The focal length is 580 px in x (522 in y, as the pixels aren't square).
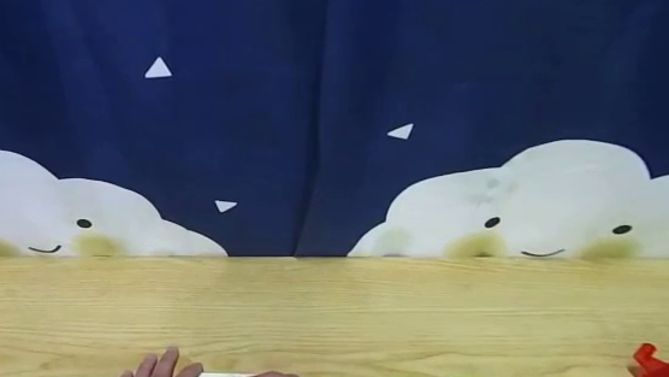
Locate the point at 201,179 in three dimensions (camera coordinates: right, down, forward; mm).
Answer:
(-139, -12, 607)

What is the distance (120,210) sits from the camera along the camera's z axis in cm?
63.4

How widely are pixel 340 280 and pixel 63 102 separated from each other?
1.287 feet

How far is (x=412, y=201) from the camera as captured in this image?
69.8cm

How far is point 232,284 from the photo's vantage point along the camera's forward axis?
27.14 inches

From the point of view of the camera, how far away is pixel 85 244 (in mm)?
680

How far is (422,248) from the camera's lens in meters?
0.75

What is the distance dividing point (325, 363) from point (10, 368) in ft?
1.09

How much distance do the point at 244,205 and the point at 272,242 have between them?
0.08 m

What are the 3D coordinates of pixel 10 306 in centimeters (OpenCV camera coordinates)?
(-38.3, 15.8, 62.0)

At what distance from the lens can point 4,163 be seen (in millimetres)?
558

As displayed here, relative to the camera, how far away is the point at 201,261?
2.336 feet

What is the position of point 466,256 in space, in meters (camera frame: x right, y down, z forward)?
(0.153, 0.093, 0.770)

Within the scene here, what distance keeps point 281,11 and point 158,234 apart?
0.34 meters

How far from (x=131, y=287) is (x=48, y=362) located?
14.1cm

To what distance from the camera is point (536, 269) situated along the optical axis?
768 millimetres

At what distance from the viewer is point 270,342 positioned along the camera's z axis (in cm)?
62.1
